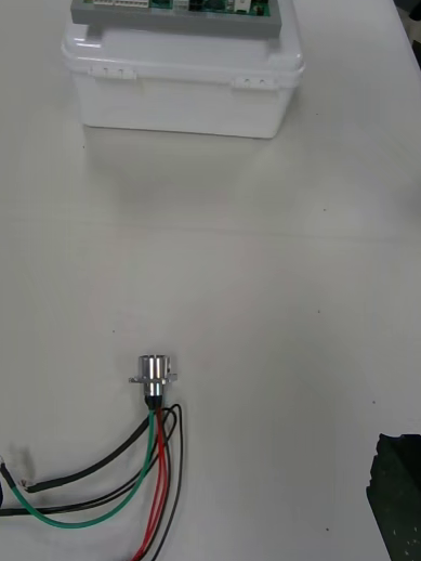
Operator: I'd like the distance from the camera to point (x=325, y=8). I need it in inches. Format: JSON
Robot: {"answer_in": 27.3}
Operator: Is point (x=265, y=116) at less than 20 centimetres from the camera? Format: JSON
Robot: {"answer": false}
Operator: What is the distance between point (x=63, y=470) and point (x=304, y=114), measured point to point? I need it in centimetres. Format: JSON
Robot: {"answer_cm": 50.1}
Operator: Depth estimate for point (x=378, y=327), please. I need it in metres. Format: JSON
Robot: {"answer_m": 0.427}
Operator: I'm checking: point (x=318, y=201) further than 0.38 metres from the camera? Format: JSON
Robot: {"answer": true}
